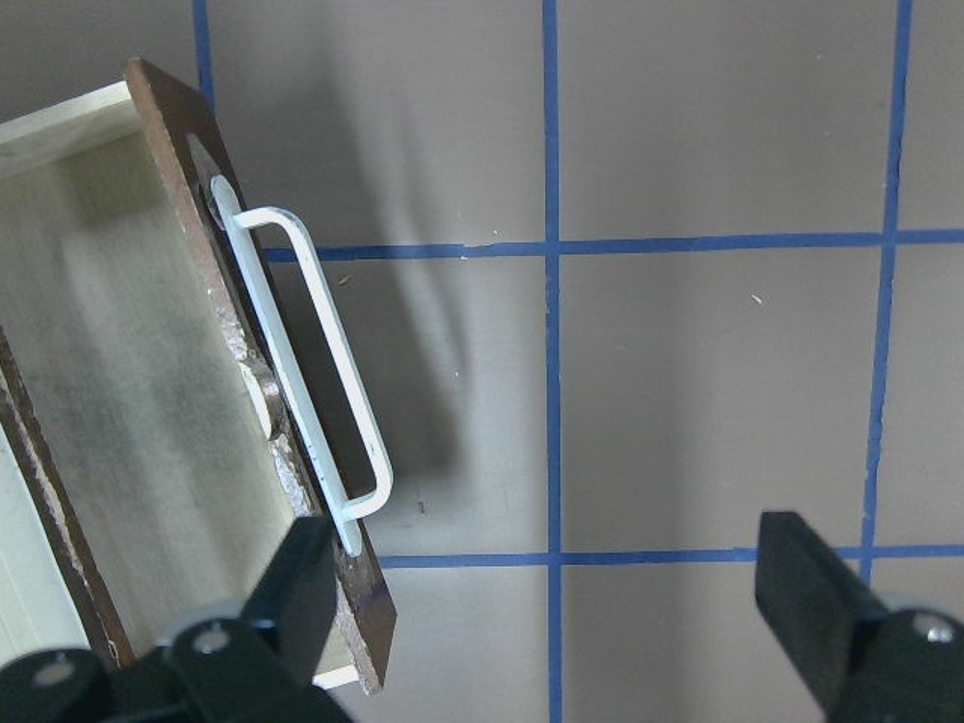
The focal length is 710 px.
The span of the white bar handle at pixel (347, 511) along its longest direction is 17.4 centimeters.
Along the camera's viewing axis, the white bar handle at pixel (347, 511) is 38.5 centimeters out.
